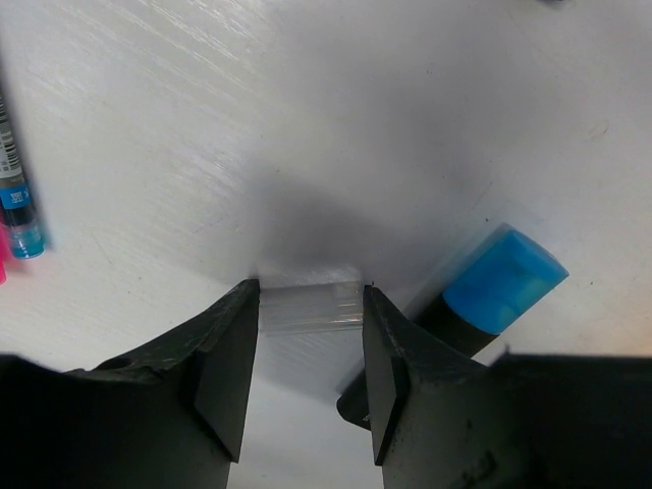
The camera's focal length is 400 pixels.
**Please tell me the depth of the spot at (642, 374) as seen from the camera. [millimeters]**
The spot at (642, 374) sits about 33 millimeters away.

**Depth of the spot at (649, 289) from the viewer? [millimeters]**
Approximately 149 millimeters.

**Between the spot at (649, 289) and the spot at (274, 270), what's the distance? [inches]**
About 5.5 inches, straight-line.

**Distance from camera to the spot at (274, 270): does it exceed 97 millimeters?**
Yes

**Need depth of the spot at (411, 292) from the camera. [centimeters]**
About 15.1 centimeters.

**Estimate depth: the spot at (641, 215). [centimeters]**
Its depth is about 13.3 centimeters.

